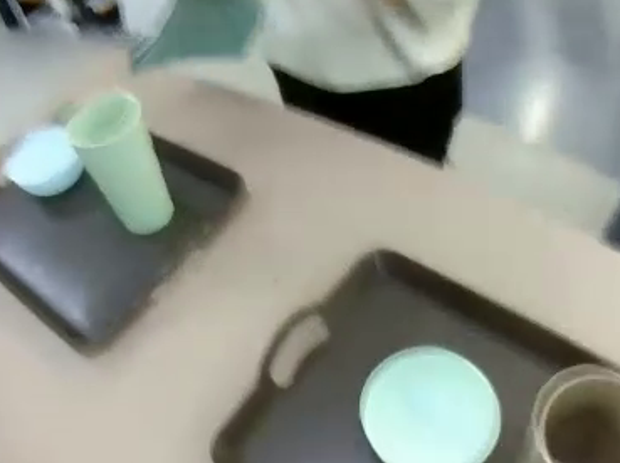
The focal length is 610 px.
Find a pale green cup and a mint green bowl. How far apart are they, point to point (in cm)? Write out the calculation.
Pale green cup: pixel (108, 133), depth ~ 64.2 cm
Mint green bowl: pixel (429, 405), depth ~ 50.5 cm
Gap across the image ~ 43.3 cm
Depth gap = 64.2 - 50.5 = 13.7 cm
Straight-line distance = sqrt(gap across the image**2 + depth gap**2) = sqrt(43.3**2 + 13.7**2) = 45.4 cm
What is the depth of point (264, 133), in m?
0.787
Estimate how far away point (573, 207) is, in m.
1.598
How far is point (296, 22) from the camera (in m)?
0.789
